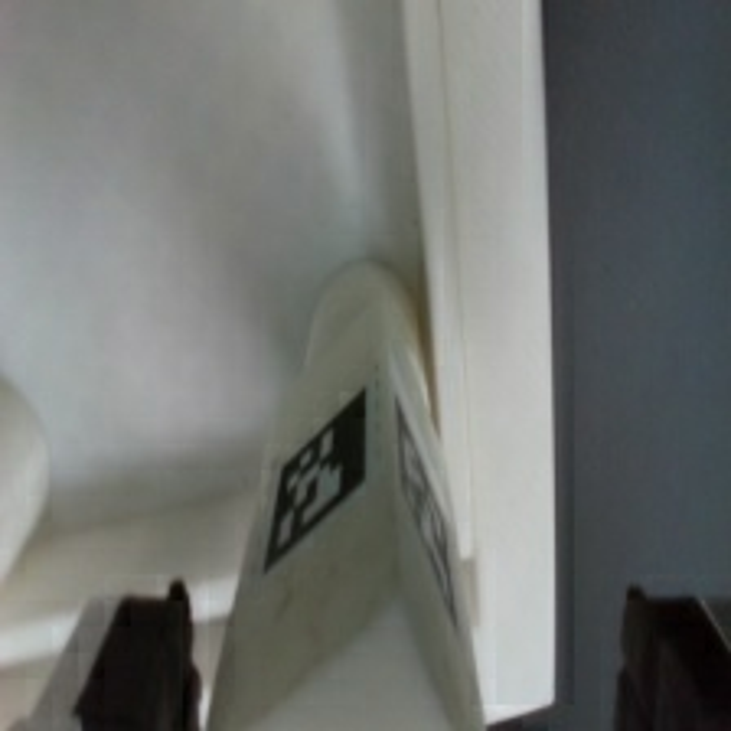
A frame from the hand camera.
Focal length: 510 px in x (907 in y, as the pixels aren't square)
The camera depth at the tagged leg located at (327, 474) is 9 centimetres.
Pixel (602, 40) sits 14 centimetres from the camera.
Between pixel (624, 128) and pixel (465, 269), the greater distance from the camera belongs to pixel (624, 128).
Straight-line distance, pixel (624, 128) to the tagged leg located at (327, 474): 10 centimetres.
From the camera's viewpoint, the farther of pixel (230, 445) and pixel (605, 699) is pixel (605, 699).
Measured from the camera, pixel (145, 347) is 15 centimetres away.
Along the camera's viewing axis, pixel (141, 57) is 14 centimetres out.
